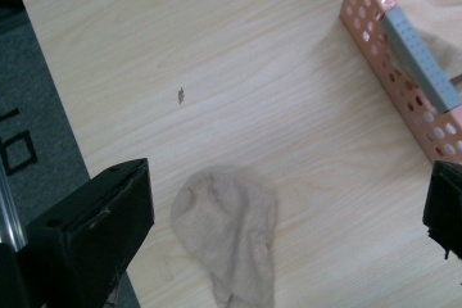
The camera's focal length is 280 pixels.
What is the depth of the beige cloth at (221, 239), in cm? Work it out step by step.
True size ~ 8.4 cm
Endpoints: (180, 239), (272, 239)
Size in the image = 272 - 180 = 92 px
Depth = focal length * true size / size in the image = 280 * 8.4 / 92 = 25.6 cm
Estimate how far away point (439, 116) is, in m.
0.209
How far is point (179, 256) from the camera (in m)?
0.250
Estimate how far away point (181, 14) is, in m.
0.286
